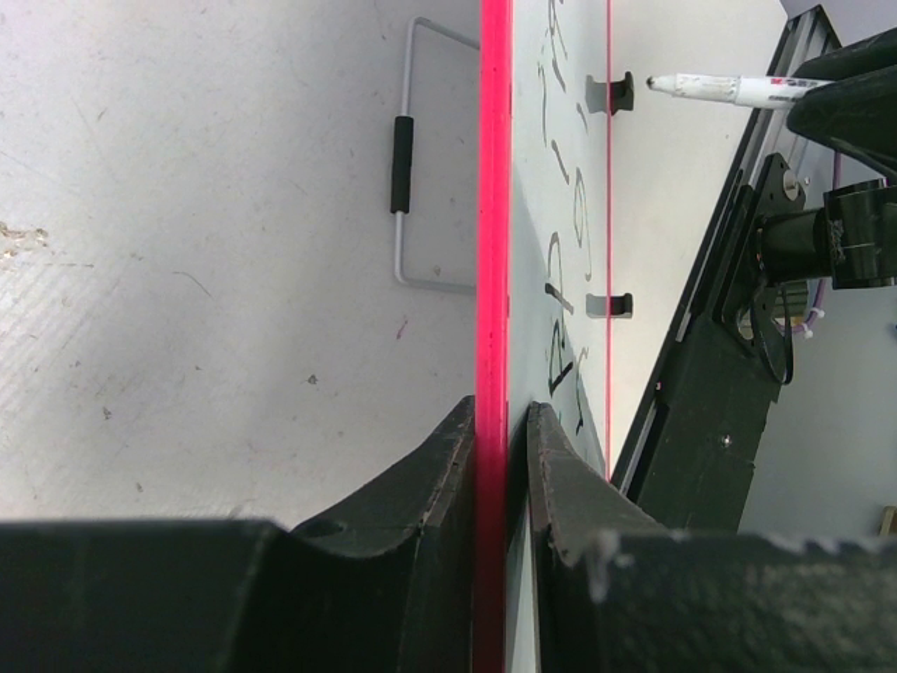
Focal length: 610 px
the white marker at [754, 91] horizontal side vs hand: right
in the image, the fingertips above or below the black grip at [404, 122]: below
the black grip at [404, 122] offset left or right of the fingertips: left by 2.6 in
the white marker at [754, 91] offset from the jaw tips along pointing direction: 4.4 in
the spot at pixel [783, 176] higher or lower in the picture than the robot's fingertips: higher
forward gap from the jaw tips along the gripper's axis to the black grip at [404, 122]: 8.9 in
